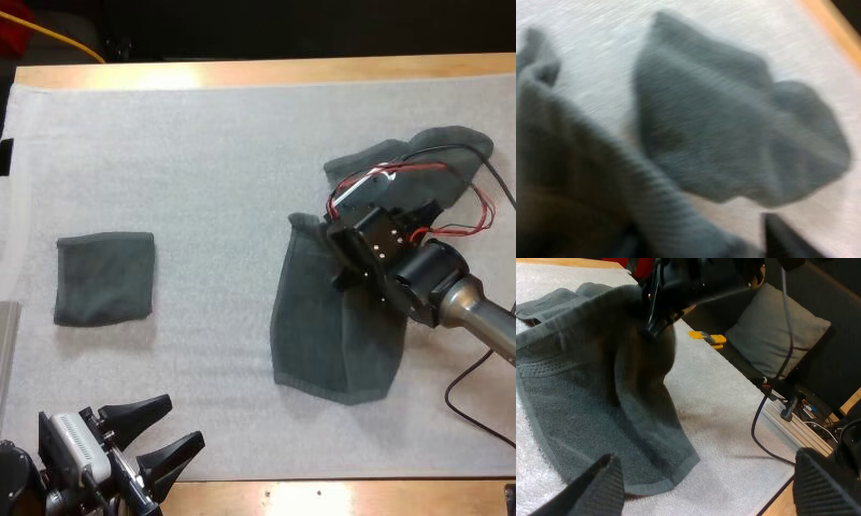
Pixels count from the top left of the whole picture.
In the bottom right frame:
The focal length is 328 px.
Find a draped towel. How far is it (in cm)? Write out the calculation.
Position in the image: (592, 409)
Edges: (524, 406), (663, 380)
Apparent span = sqrt((663 - 524)**2 + (406 - 380)**2) = 141 px
True span ~ 18.5 cm
Distance from the camera = focal length * true span / apparent span = 328 * 18.5 / 141 = 43.0 cm
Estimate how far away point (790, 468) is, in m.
0.50
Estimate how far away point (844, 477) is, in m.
0.08
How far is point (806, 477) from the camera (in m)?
0.09
